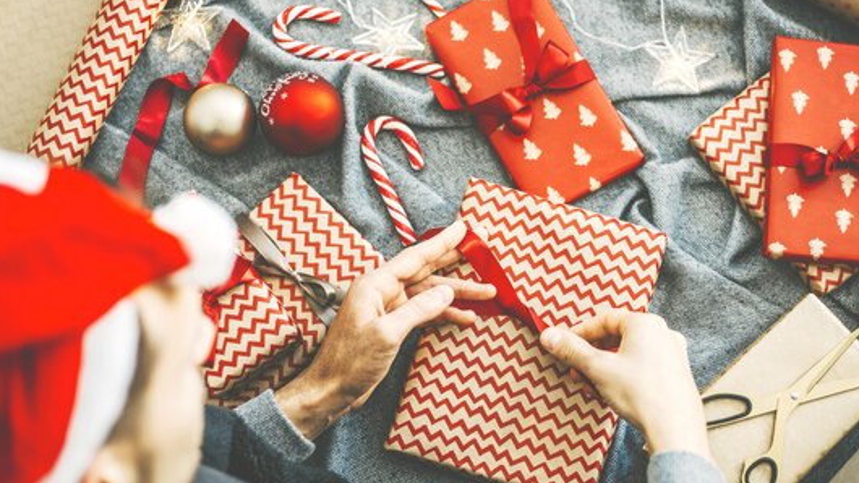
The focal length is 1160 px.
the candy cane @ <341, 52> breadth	4.3 cm
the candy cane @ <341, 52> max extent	15.5 cm
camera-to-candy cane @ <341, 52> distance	101.8 cm
